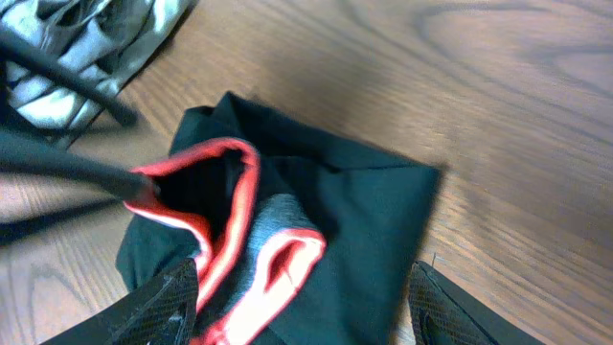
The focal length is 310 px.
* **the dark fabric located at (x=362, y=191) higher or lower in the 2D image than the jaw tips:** higher
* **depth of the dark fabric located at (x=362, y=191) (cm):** 23.8
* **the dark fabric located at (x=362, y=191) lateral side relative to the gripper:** right
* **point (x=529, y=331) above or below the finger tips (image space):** below
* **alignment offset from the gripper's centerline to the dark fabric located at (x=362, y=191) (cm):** right: 4.4, down: 4.2
